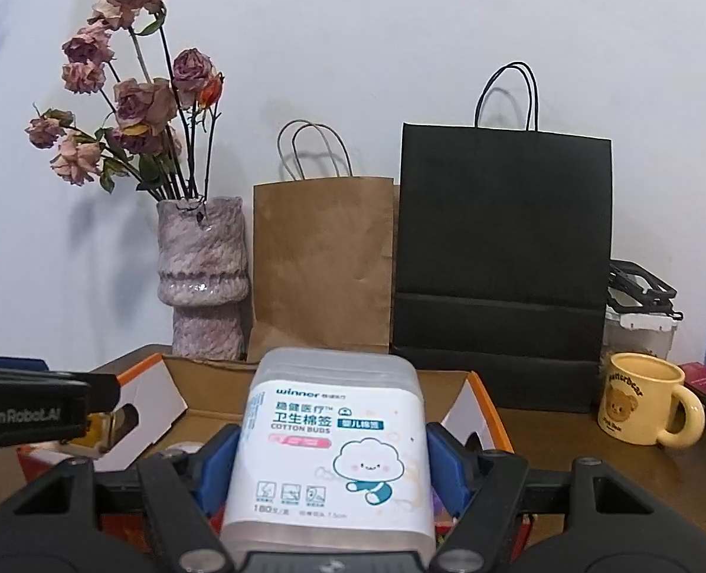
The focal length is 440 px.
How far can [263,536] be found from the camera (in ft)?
0.298

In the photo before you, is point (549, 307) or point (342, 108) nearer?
point (549, 307)

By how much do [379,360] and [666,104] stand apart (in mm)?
647

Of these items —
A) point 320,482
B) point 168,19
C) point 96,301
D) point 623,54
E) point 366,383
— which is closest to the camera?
point 320,482

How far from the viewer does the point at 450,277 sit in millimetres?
500

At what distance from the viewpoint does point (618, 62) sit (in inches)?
19.63

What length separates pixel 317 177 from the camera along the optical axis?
63.4 cm

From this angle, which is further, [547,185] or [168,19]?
[168,19]

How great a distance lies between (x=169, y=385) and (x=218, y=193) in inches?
13.87

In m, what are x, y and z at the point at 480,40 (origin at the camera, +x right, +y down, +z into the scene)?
(0.185, -0.359, 0.545)

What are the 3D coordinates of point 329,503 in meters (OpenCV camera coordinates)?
(-0.006, 0.055, 0.101)

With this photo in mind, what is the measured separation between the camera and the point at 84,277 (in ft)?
2.539

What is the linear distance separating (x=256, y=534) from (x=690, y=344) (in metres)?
0.714

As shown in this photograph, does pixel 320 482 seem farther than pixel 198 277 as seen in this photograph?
No

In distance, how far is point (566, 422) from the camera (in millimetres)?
452

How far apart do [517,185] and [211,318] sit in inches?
17.26

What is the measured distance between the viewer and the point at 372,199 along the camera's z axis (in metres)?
0.565

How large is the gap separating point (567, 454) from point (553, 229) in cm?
24.6

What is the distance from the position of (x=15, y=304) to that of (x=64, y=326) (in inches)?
8.37

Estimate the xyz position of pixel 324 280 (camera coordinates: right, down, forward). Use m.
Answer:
(-0.037, -0.009, 0.580)

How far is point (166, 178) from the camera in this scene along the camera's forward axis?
0.566 metres

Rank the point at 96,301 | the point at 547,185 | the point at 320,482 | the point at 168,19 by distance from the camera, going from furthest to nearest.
the point at 96,301 > the point at 168,19 > the point at 547,185 > the point at 320,482

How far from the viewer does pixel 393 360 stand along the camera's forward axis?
15.8cm
